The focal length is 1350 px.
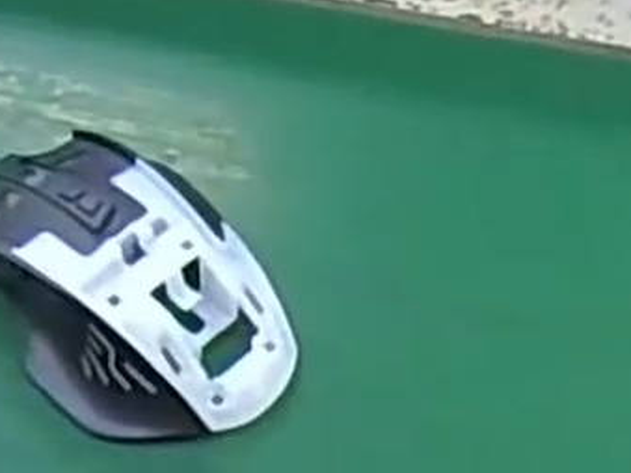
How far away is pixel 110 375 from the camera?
0.387m

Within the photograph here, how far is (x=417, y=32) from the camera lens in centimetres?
49.9

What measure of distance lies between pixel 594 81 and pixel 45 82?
7.54 inches

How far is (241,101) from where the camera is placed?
475mm

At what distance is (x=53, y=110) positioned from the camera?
18.50 inches

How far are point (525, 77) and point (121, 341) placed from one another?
18.3cm

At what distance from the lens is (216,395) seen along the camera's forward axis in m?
0.392

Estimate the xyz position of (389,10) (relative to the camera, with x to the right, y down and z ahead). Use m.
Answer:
(0.027, -0.084, 0.507)

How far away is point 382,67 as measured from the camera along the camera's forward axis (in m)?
0.486

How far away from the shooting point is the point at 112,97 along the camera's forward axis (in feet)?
1.561

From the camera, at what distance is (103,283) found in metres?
0.387

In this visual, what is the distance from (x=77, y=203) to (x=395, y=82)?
0.135 metres

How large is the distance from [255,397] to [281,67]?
0.457ft

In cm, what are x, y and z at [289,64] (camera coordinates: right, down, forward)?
(-0.9, -6.2, 48.8)

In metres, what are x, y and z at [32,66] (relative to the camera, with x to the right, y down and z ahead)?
(-0.103, -0.062, 0.484)

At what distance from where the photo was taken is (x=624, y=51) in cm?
50.0
